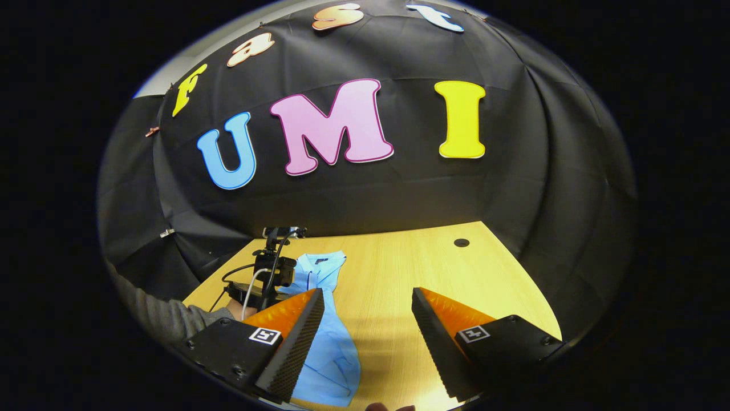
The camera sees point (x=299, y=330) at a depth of 77 millimetres.
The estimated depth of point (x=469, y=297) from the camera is 327 millimetres.
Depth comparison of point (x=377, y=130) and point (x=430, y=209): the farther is point (x=430, y=209).
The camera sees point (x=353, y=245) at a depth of 675 millimetres.
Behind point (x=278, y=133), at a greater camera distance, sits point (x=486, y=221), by 148 millimetres.
